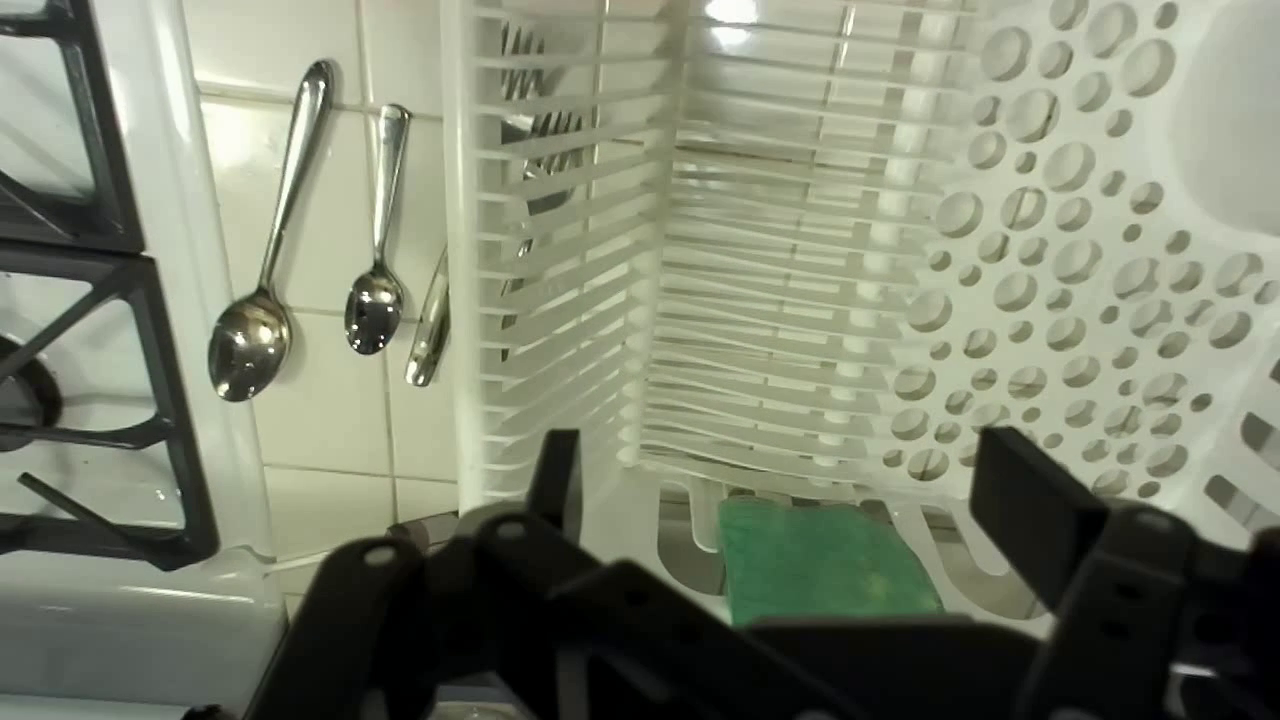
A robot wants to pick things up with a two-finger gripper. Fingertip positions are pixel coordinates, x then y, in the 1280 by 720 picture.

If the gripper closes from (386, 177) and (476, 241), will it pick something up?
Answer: No

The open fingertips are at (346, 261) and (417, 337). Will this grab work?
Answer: Yes

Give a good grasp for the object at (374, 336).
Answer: [[339, 270], [427, 310]]

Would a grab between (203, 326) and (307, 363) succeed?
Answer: Yes

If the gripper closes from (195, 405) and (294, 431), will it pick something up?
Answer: No

